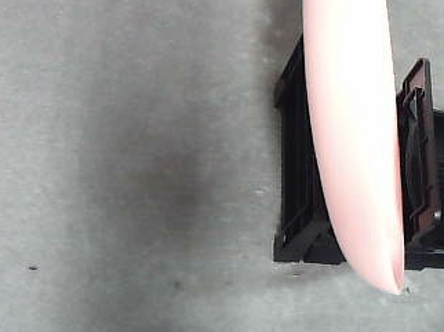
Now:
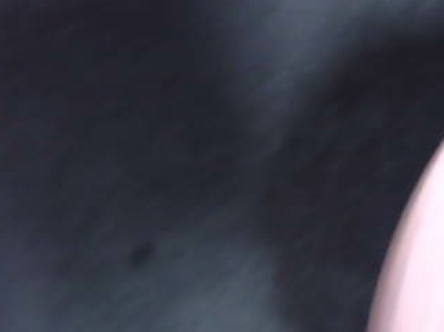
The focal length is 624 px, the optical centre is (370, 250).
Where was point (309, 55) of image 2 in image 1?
out of view
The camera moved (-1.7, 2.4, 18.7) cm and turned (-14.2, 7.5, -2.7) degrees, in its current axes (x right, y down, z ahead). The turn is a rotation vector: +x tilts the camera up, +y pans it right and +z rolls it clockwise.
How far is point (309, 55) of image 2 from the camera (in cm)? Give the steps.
In image 1: out of view, so can't triangulate
Depth by eye ≈ 20.7 cm
